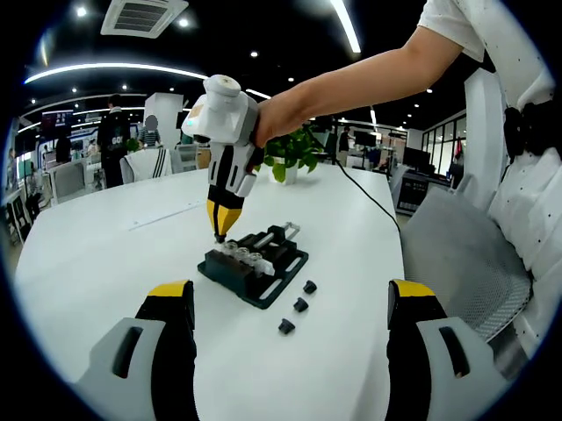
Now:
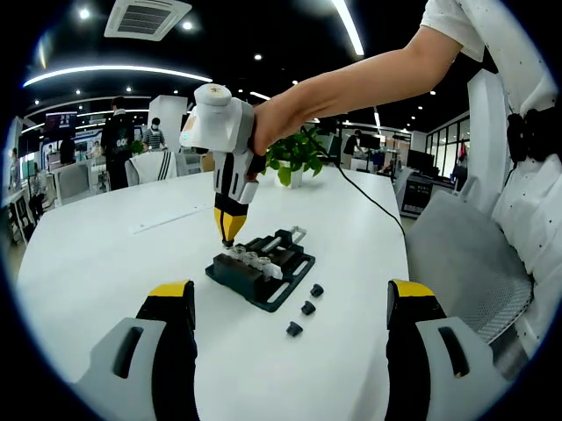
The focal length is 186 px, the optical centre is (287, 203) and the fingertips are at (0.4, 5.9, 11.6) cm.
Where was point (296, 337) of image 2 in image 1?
[288, 334]
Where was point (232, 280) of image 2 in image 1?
[223, 276]
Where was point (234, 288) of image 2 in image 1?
[226, 284]
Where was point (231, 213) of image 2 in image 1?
[227, 206]
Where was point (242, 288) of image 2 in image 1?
[234, 284]
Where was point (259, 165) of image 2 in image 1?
[259, 158]
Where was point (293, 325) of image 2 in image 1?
[285, 323]
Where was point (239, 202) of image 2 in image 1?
[236, 194]
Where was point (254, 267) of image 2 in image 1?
[245, 263]
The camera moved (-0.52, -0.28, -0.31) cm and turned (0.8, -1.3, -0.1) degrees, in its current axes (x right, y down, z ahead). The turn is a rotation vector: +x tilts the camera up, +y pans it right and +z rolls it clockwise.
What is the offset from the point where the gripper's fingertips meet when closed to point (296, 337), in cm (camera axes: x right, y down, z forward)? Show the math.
In image 1: (288, 334)
Lens distortion: too large to triangulate
Depth ≈ 18.0 cm
Right of the camera ≈ 1.1 cm
Down from the camera ≈ 16.1 cm
Offset = (right, down, depth) - fingertips = (1.1, 16.1, 18.0) - (0.4, 5.9, 11.6) = (0.7, 10.2, 6.4) cm
Between the fingers? no
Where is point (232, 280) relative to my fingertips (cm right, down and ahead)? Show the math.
In image 1: (223, 276)
Lens distortion: small
With the camera's turn undone = (223, 276) rotated by (-0.8, 1.3, 0.1) degrees = (227, 278)
Shift in x = 227 - 232 = -5 px, too small to triangulate
Depth ≈ 23.9 cm
Right of the camera ≈ -7.8 cm
Down from the camera ≈ 11.0 cm
Offset = (right, down, depth) - fingertips = (-7.8, 11.0, 23.9) - (0.4, 5.9, 11.6) = (-8.2, 5.1, 12.3) cm
Between the fingers? no
